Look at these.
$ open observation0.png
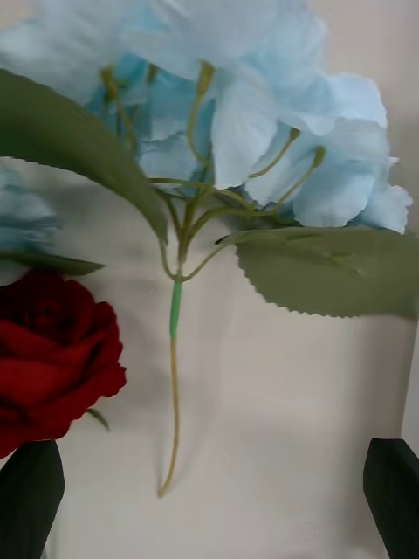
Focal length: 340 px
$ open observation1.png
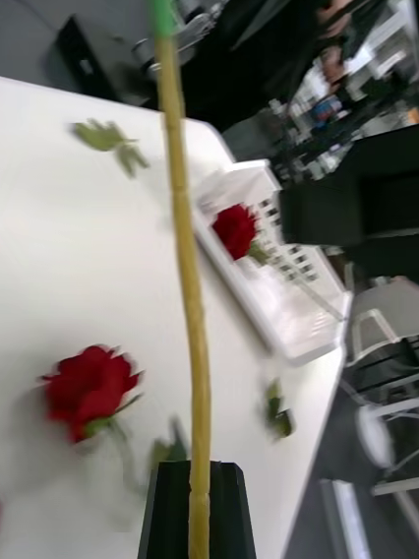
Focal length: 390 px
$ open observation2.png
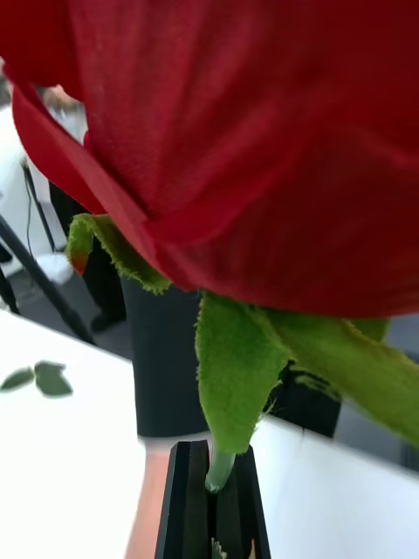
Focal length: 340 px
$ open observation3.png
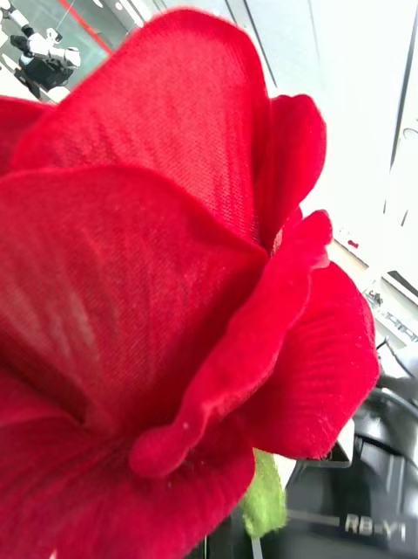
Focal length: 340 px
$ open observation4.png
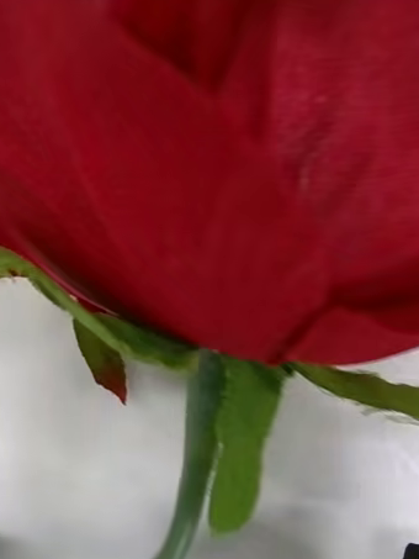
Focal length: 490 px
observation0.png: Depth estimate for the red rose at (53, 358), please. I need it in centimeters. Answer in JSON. {"estimate_cm": 16.2}
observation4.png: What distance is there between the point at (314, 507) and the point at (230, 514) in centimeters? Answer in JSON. {"estimate_cm": 2.0}
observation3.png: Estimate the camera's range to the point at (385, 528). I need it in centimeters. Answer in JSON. {"estimate_cm": 16.8}
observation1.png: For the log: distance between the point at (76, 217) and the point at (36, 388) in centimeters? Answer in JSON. {"estimate_cm": 23.2}
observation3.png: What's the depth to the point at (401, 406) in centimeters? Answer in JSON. {"estimate_cm": 23.7}
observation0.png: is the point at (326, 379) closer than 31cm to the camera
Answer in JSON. {"estimate": true}
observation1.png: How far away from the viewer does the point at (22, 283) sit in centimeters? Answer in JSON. {"estimate_cm": 38.6}
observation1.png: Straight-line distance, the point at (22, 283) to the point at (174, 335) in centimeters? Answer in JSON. {"estimate_cm": 21.7}
